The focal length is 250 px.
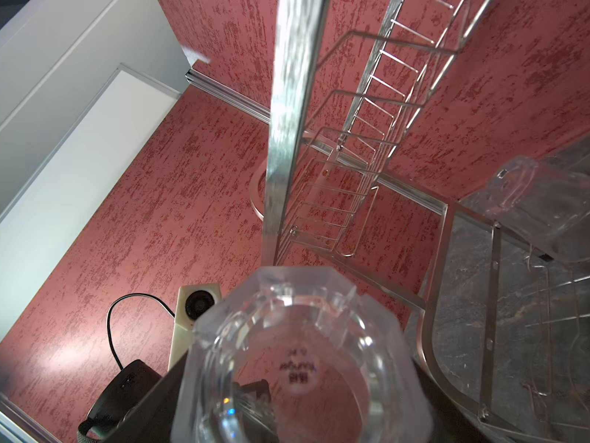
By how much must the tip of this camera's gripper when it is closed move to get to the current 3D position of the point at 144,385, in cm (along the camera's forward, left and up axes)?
(13.4, 13.6, -9.2)

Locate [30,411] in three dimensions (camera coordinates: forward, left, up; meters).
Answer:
(0.645, 0.686, -0.458)

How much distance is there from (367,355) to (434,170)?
720mm

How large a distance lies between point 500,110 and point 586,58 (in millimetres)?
117

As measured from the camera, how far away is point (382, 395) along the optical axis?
7.3 cm

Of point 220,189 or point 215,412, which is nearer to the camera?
point 215,412

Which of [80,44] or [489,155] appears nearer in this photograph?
[489,155]

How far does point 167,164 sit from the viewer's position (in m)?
0.804

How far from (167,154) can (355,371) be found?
2.914 ft

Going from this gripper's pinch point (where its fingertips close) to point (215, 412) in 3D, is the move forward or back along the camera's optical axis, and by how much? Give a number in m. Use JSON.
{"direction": "back", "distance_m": 0.022}

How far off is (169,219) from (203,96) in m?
0.424

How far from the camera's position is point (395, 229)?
0.771 metres

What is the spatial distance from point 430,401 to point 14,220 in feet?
3.862

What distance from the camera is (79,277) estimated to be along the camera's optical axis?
721 mm

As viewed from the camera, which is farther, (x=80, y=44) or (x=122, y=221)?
(x=80, y=44)

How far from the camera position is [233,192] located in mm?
785

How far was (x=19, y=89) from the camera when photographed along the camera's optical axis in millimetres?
1305

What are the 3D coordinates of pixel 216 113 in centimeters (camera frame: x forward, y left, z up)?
(84.8, 27.2, 35.0)

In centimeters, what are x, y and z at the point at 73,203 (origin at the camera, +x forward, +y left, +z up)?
(79.2, 71.6, 5.4)

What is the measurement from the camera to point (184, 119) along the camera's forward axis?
0.841 meters

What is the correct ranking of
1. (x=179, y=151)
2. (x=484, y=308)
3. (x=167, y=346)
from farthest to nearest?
(x=179, y=151)
(x=167, y=346)
(x=484, y=308)

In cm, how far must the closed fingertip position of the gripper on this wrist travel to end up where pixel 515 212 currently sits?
29.2

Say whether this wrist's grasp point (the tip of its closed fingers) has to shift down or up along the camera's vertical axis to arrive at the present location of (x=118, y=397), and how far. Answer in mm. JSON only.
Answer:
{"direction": "down", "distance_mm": 93}

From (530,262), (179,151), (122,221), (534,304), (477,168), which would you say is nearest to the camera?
(534,304)

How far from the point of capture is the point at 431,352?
0.887ft

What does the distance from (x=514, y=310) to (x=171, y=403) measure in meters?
0.469

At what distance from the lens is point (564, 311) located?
11.93 inches
